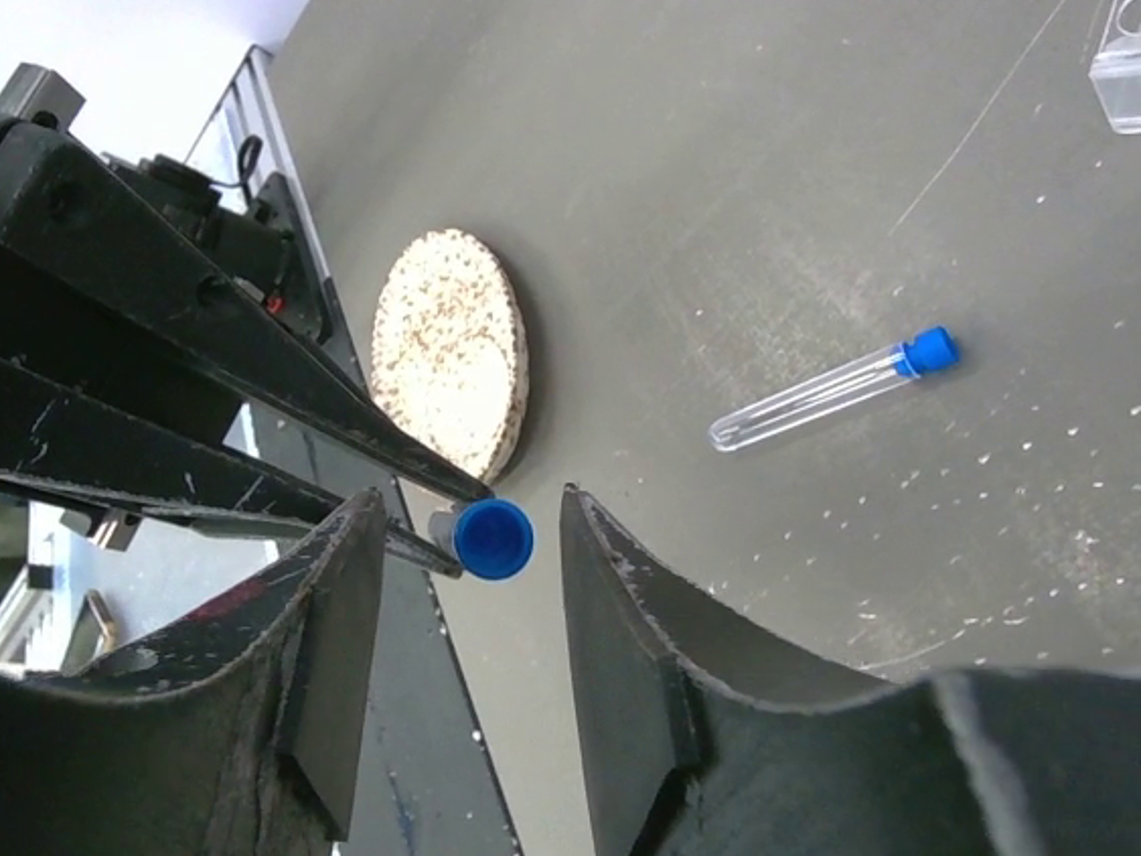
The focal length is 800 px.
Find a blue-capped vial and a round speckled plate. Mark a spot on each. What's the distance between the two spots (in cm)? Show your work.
Blue-capped vial: pixel (900, 364), depth ≈ 25.5 cm
Round speckled plate: pixel (448, 351), depth ≈ 43.4 cm
Gap across the image ≈ 15.6 cm
Depth gap = 43.4 − 25.5 = 17.9 cm
Distance = √(gap across the image² + depth gap²) = √(15.6² + 17.9²) = 23.7 cm
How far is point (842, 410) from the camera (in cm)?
27.5
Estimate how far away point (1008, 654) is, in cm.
22.4
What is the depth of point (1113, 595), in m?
0.21
